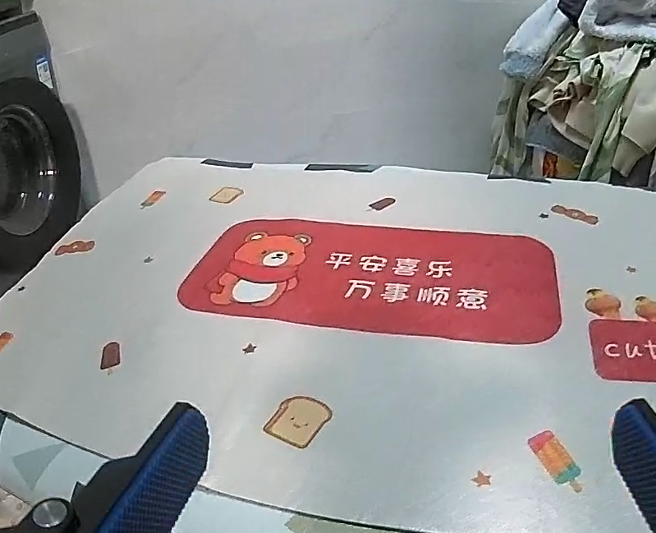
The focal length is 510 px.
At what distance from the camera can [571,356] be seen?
37.9cm

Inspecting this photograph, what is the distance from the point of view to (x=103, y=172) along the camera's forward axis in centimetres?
146.3

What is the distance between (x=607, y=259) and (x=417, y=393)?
27.5 centimetres

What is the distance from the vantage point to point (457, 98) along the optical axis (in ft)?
4.235

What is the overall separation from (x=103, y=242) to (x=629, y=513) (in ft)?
2.127

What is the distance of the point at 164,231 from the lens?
0.638m

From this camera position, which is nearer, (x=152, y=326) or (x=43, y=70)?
(x=152, y=326)

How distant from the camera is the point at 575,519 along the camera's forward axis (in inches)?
10.35

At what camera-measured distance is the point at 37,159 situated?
1228mm

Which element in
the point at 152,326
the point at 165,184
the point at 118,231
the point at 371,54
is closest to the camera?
the point at 152,326

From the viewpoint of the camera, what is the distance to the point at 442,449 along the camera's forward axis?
329 millimetres

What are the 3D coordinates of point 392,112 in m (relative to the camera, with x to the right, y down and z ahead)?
(0.167, -0.422, 1.329)

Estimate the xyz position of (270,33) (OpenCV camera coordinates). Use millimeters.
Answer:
(-168, -608, 1229)

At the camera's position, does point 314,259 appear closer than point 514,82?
Yes

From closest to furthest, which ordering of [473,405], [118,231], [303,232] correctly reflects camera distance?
[473,405]
[303,232]
[118,231]

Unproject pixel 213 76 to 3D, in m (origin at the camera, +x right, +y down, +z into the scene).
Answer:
(-0.329, -0.514, 1.301)

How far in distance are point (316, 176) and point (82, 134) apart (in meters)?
1.040

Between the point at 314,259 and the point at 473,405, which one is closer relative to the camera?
the point at 473,405

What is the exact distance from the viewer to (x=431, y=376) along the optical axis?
1.272 feet

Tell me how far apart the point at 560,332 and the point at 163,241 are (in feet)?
1.544

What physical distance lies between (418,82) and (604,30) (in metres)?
0.568

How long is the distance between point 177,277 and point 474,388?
13.40 inches

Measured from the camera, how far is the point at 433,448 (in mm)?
330
